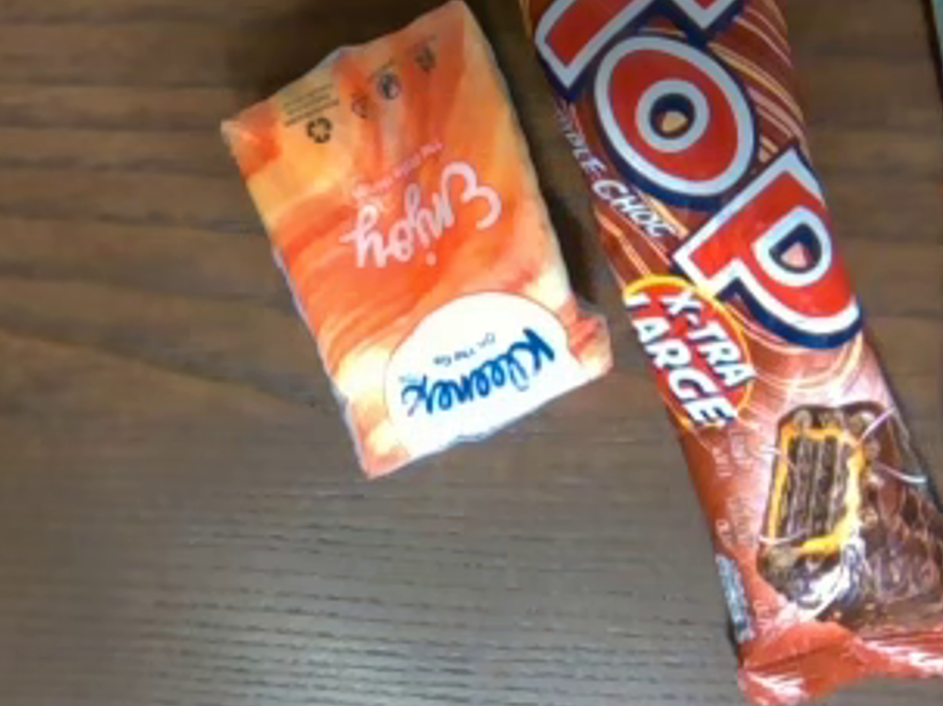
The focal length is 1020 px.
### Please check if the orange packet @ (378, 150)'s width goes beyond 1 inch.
yes

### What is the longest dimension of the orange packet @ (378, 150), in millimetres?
74 millimetres

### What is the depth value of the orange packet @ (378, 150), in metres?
0.183 metres

